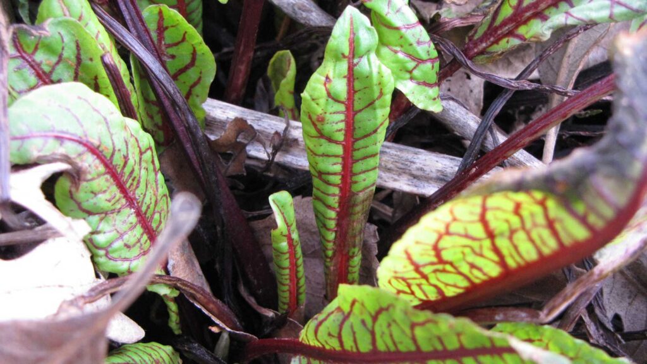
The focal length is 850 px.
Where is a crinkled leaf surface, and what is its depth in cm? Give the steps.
Location: (345, 141)
Opposite edges: (332, 296), (352, 9)
Size in pixels = sqrt((352 - 332)**2 + (296 - 9)**2) = 288 px
Real size ~ 7.7 cm
Depth = focal length * real size / size in pixels = 850 * 7.7 / 288 = 22.7 cm
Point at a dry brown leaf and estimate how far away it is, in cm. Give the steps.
Location: (316, 252)
Opposite edges: (255, 221), (374, 284)
Size in pixels = sqrt((374 - 255)**2 + (284 - 221)**2) = 135 px
Real size ~ 4.4 cm
Depth = focal length * real size / size in pixels = 850 * 4.4 / 135 = 27.7 cm
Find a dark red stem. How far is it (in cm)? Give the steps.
Location: (361, 356)
Opposite edges: (245, 350), (515, 352)
Size in pixels = sqrt((515 - 245)**2 + (352 - 350)**2) = 270 px
Real size ~ 6.9 cm
Depth = focal length * real size / size in pixels = 850 * 6.9 / 270 = 21.7 cm
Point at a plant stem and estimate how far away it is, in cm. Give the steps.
Location: (501, 154)
Opposite edges: (381, 241), (614, 76)
Size in pixels = sqrt((614 - 381)**2 + (241 - 76)**2) = 286 px
Real size ~ 8.1 cm
Depth = focal length * real size / size in pixels = 850 * 8.1 / 286 = 24.1 cm
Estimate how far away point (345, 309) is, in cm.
20.9
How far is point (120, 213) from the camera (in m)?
0.22
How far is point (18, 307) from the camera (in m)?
0.21
